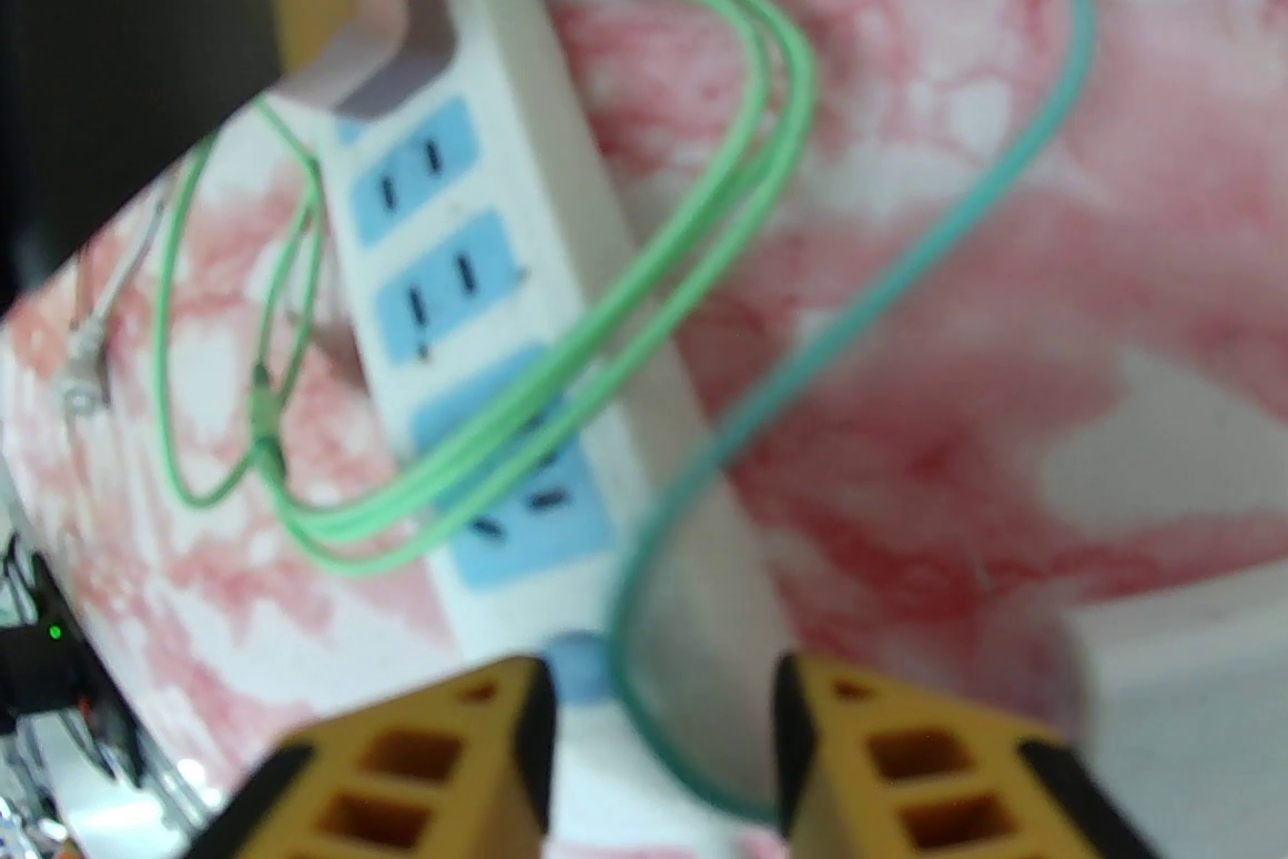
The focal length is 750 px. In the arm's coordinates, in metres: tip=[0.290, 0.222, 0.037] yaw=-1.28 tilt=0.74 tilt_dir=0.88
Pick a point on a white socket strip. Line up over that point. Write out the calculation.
White socket strip: pixel (499, 52)
Spot straight below the gripper: (703, 684)
Gap right in the picture ≈ -0.037 m
Gap up in the picture ≈ 0.102 m
Picture right, in the arm's axes = (cos(yaw), sin(yaw)) = (cos(-1.28), sin(-1.28)) = (0.287, -0.958)
Picture up, in the arm's axes = (-sin(yaw), cos(yaw)) = (0.958, 0.287)
Move = gap right × picture right + gap up × picture up = -0.037 × (0.287, -0.958) + 0.102 × (0.958, 0.287) = (0.087, 0.065) m
Target = tip + move = (0.290, 0.222) + (0.087, 0.065) = (0.377, 0.287) m
Distance to move = √(0.087² + 0.065²) = 0.109 m
Lined up before moving (within 0.02 m)? 0.109 ≥ 0.02, so no
